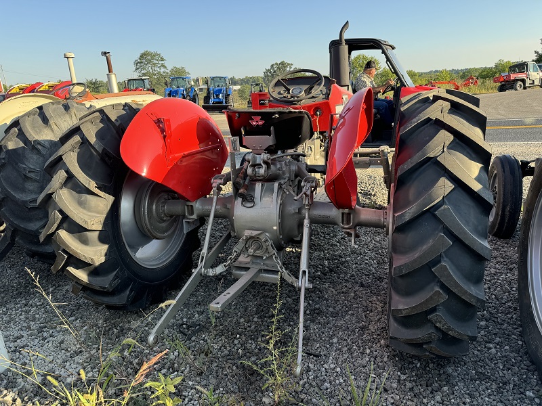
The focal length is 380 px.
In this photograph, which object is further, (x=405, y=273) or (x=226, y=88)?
(x=226, y=88)

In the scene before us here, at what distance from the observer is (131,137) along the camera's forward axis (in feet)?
7.72

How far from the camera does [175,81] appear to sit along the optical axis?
2445cm

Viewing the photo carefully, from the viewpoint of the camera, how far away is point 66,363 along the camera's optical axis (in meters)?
2.33

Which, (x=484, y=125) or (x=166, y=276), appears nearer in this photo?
(x=484, y=125)

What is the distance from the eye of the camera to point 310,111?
3.80 metres

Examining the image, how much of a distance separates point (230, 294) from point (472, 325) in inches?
49.5

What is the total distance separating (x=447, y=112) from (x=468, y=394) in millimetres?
1485

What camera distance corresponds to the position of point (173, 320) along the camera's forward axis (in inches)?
105

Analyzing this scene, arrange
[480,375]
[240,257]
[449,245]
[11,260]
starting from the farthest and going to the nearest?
[11,260], [240,257], [480,375], [449,245]

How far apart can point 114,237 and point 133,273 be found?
0.29m

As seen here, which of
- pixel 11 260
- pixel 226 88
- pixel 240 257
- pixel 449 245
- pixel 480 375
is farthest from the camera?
pixel 226 88

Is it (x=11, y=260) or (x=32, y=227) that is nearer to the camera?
(x=32, y=227)

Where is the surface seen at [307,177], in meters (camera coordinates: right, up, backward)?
(0.25, 0.17, -2.58)

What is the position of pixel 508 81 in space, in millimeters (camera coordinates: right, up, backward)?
(18346, 9395, -29531)

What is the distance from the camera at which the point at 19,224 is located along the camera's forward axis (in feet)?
9.38

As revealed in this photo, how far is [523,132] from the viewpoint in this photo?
994 centimetres

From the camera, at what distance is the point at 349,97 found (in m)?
4.41

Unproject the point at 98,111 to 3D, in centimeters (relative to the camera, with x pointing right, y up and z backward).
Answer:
(-113, 60, -251)

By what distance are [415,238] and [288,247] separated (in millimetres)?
1926

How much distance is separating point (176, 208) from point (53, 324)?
1.19 metres

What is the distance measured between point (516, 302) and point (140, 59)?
174 feet

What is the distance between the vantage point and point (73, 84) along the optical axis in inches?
209
